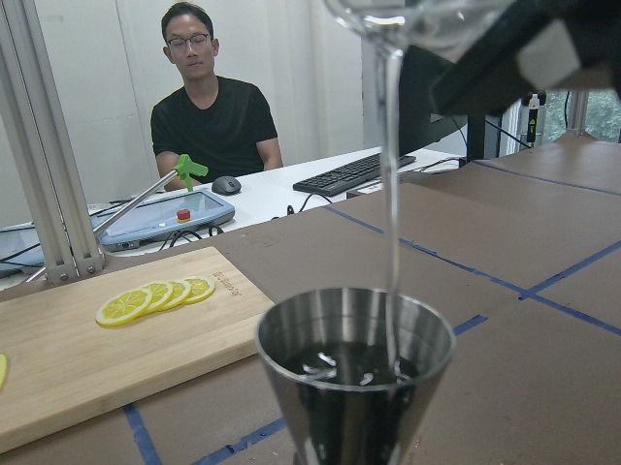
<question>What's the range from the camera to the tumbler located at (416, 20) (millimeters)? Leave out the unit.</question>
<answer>121</answer>
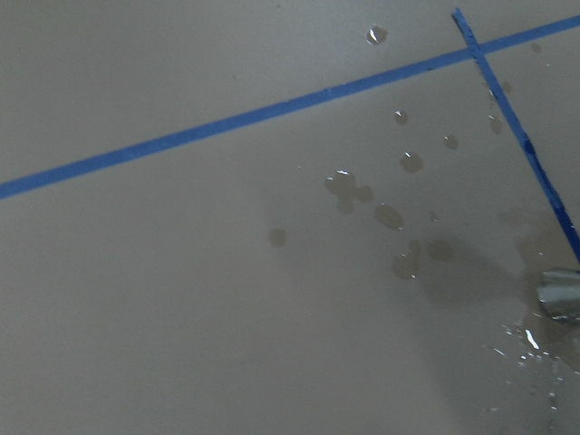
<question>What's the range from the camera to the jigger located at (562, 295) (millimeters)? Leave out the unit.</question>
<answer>304</answer>
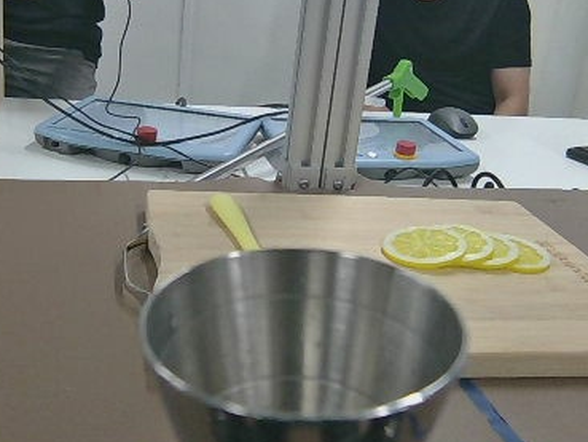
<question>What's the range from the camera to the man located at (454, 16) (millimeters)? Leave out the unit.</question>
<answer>1762</answer>
